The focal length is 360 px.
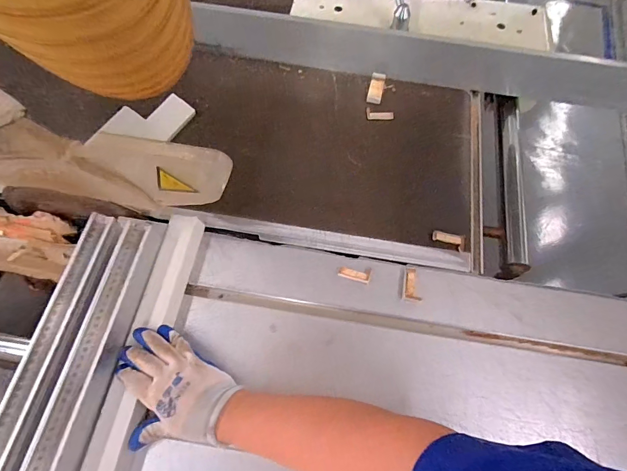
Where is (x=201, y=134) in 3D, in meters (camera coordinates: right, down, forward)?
(-0.202, -0.183, 0.665)

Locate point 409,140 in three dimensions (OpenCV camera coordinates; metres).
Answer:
(0.180, -0.178, 0.675)

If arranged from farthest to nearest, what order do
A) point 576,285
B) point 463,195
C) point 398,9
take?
point 576,285 → point 398,9 → point 463,195

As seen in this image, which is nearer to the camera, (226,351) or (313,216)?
(226,351)

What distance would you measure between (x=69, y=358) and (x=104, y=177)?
0.232 metres

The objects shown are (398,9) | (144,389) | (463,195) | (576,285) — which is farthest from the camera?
(576,285)

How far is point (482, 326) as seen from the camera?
20.84 inches

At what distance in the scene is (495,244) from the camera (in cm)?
65.4

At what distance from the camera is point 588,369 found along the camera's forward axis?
19.44 inches

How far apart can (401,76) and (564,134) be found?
1.459 meters

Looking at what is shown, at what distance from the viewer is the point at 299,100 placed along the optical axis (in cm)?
70.2

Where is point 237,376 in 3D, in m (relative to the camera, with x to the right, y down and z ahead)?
(-0.104, 0.193, 0.486)

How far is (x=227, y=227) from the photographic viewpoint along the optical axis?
59.1cm

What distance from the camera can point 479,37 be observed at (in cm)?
71.1

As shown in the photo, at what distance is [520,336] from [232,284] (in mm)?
446

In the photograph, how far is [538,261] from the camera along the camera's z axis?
76.41 inches

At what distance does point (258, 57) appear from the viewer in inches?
30.10

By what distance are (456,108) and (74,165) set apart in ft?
2.119

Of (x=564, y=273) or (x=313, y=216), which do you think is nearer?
(x=313, y=216)

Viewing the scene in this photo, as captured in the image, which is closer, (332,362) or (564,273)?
(332,362)

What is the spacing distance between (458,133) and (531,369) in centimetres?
42.8

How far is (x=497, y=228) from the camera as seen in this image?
0.656m

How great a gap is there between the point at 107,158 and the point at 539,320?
637 millimetres
